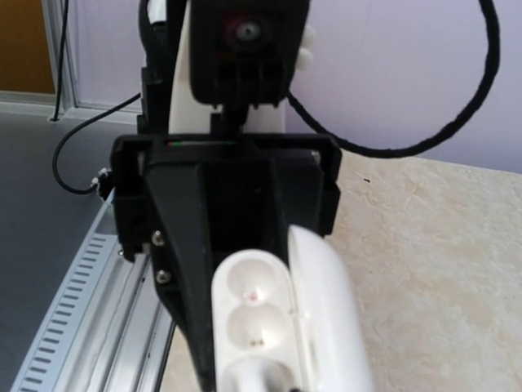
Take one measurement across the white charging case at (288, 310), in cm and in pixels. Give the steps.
Real span ≈ 4.0 cm
Edges: (213, 314), (356, 307)
Span in the image = √((356 − 213)² + (314 − 307)²) = 143 px
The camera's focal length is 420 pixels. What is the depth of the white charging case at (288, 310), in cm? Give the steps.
Distance from the camera = focal length × real span / span in the image = 420 × 4.0 / 143 = 11.7 cm
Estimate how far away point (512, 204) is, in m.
0.612
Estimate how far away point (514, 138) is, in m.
0.703
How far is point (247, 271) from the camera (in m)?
0.124
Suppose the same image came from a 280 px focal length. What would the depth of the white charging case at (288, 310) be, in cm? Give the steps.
Distance from the camera = focal length × real span / span in the image = 280 × 4.0 / 143 = 7.8 cm
